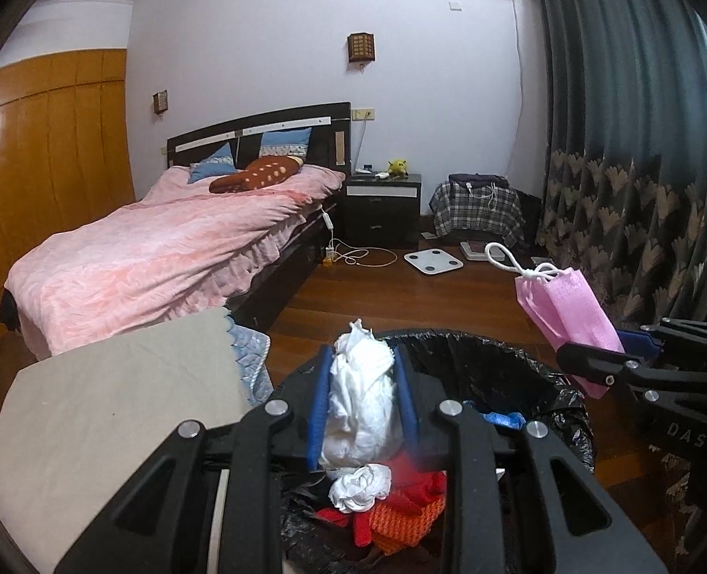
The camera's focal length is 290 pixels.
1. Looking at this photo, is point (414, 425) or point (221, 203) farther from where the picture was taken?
point (221, 203)
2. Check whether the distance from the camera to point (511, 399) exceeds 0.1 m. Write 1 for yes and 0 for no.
1
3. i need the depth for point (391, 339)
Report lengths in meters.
0.37 m
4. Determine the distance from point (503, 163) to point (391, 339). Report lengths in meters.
2.04 m
